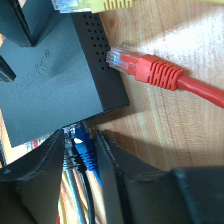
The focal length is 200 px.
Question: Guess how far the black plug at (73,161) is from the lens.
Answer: I'd say 154 mm.

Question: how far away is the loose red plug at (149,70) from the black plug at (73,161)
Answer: It comes to 91 mm.

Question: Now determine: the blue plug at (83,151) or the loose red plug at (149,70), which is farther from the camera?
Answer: It's the blue plug.

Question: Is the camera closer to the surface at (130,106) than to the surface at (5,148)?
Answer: Yep

